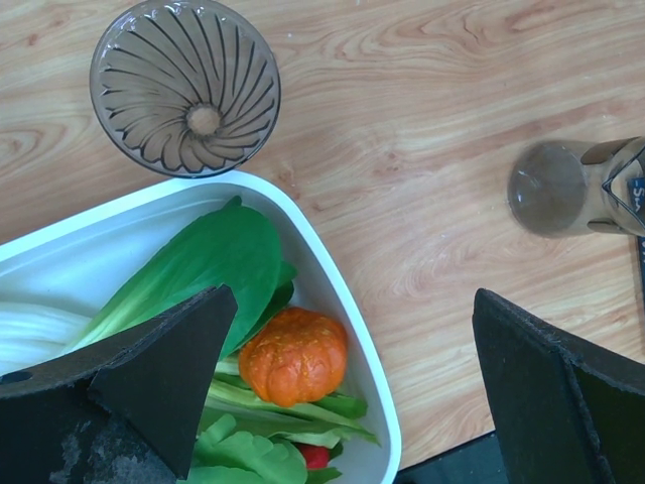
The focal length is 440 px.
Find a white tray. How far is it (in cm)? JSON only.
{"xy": [62, 267], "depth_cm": 32.3}
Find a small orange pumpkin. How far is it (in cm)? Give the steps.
Location: (294, 355)
Opposite edges: (259, 397), (337, 322)
Size in pixels = √((337 − 259)² + (397 − 322)²) = 108 px
Real size ≈ 7.5 cm
Distance from the camera = focal length × real size ÷ size in pixels = 440 × 7.5 ÷ 108 = 30.6 cm
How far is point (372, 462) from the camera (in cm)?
33.2
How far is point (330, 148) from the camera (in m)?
0.364
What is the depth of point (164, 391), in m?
0.101
